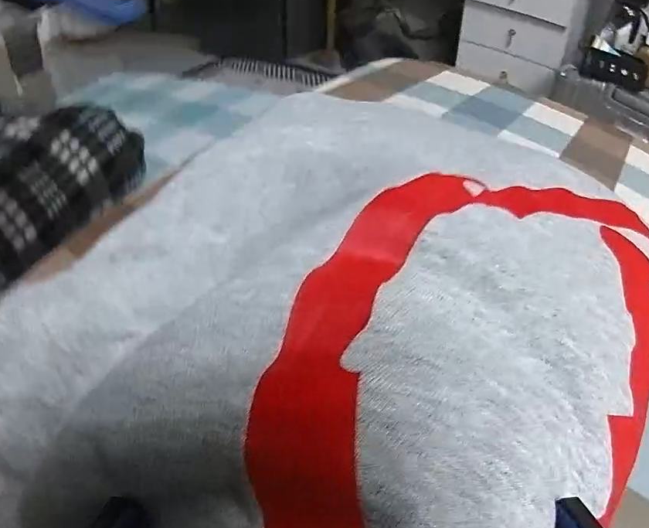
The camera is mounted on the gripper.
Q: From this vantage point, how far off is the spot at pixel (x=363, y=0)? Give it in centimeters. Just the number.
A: 179.5
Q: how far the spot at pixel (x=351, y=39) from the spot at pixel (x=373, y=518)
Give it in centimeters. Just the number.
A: 189.2
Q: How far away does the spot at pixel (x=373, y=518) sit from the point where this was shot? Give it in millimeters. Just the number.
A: 78
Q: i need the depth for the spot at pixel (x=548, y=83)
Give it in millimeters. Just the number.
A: 1281
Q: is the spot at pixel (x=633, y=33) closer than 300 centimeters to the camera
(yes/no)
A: yes
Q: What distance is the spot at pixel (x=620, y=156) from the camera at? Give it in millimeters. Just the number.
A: 450
